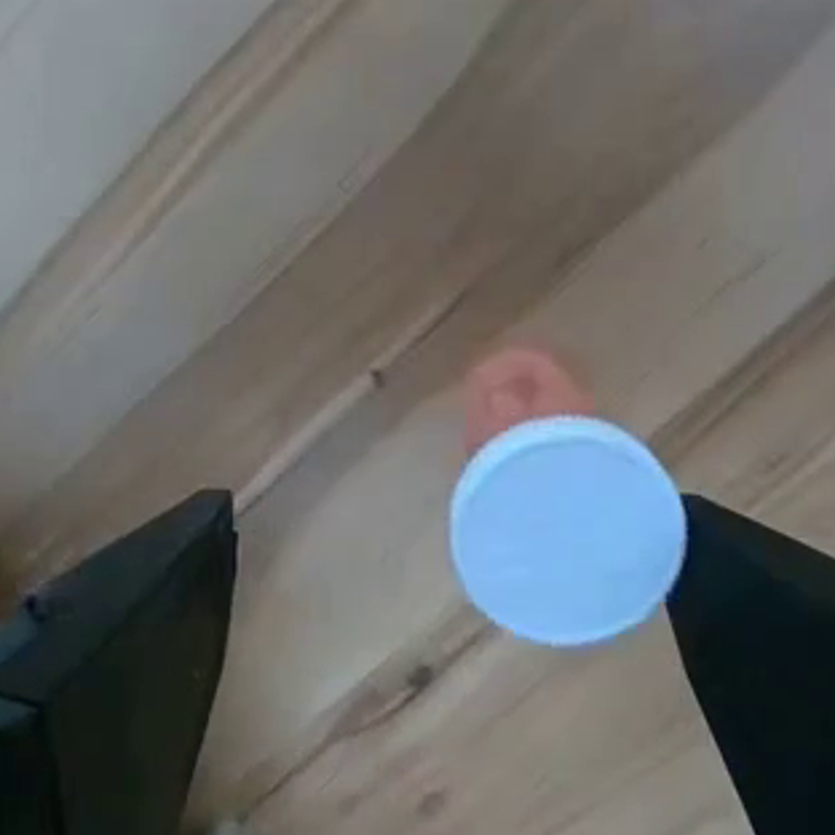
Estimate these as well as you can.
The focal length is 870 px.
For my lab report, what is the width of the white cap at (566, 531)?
1.0 inches
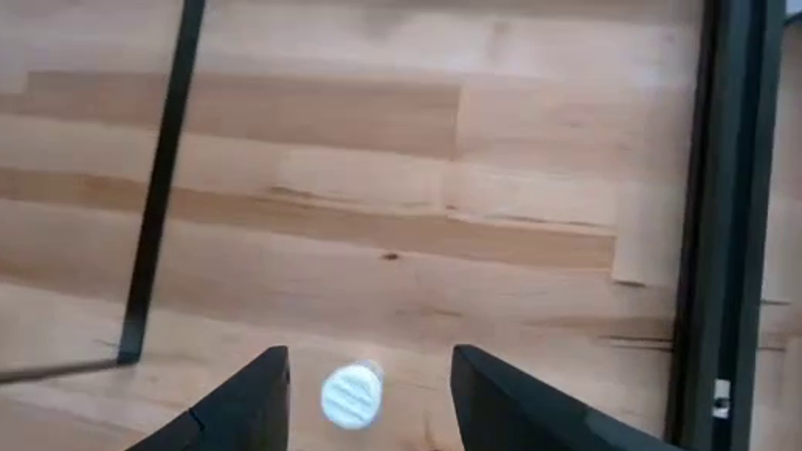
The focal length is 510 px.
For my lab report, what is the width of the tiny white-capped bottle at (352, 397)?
1.1 inches
